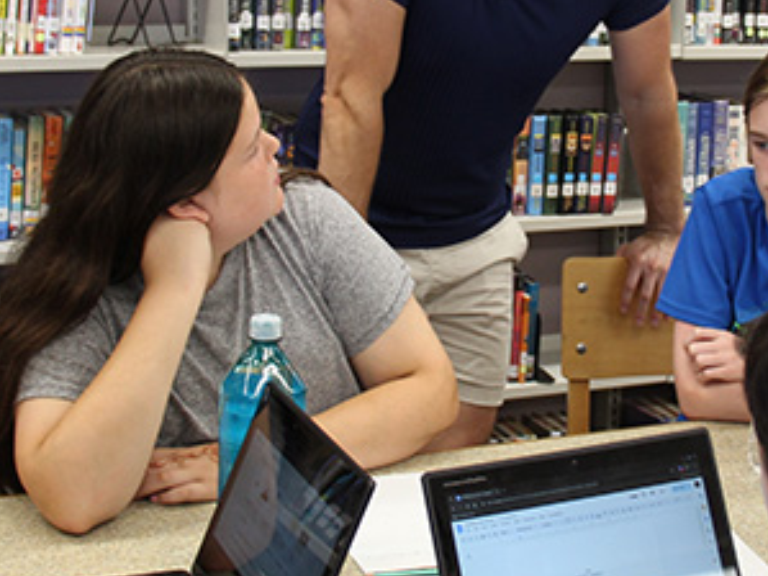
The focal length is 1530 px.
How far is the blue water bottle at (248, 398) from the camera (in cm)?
177.9
